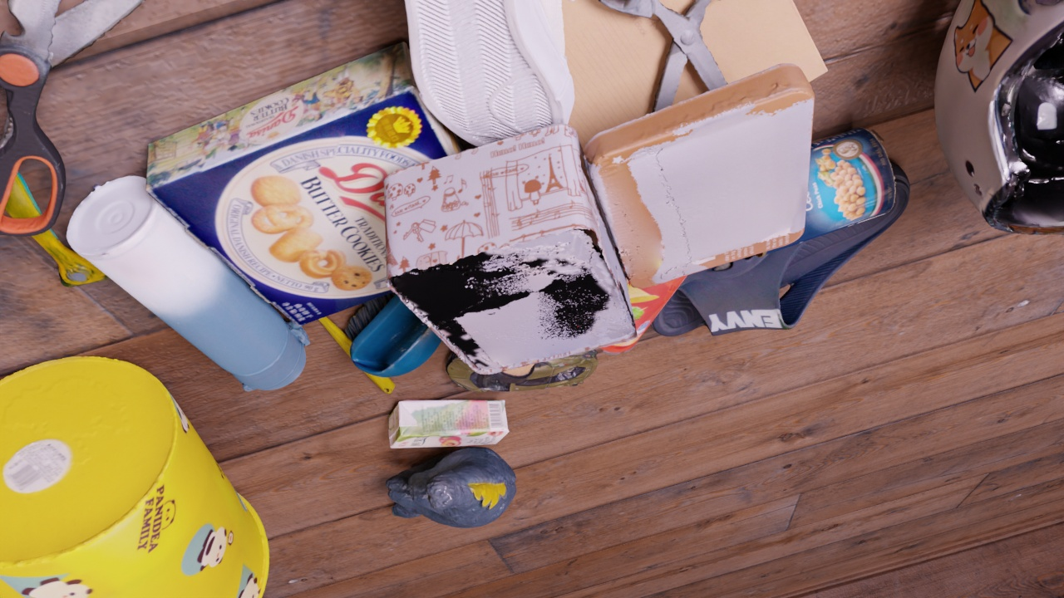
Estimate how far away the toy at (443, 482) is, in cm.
88.6
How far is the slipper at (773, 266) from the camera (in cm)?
70.6
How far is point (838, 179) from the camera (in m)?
0.585
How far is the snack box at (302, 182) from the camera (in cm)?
53.4
